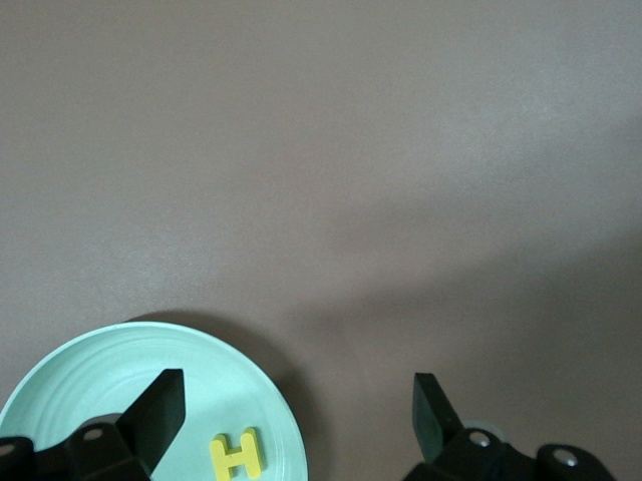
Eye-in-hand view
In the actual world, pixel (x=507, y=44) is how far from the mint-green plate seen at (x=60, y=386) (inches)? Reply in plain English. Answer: 15.0 inches or so.
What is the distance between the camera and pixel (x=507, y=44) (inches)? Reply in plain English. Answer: Its depth is about 10.5 inches.
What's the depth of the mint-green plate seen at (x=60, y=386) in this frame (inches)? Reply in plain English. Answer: About 10.1 inches from the camera.
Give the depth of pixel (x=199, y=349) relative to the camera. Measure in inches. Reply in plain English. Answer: Roughly 10.1 inches from the viewpoint.
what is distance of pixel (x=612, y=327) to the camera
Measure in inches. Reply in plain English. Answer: 10.7 inches or so.
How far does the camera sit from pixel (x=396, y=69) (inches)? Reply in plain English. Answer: I'd estimate 10.5 inches.
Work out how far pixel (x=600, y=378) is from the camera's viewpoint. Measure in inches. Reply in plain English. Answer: It's roughly 10.7 inches from the lens.
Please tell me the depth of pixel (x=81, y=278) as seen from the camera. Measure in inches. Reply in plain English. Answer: About 10.5 inches from the camera.
